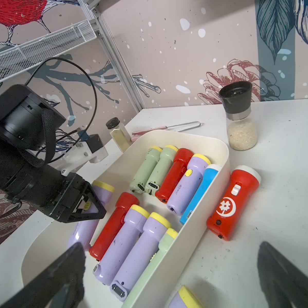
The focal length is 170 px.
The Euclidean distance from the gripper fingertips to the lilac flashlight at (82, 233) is three hundred millimetres.
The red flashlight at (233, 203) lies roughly two hundred five millimetres from the fingertips.
